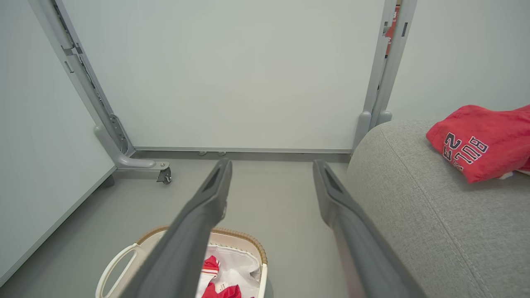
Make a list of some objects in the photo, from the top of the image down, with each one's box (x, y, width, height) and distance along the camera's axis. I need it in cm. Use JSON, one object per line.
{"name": "white rolling partition board", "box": [63, 0, 321, 151], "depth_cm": 64.7}
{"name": "gray fabric sofa", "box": [344, 120, 186, 178], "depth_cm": 21.7}
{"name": "white laundry basket", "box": [95, 226, 172, 72], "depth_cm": 43.5}

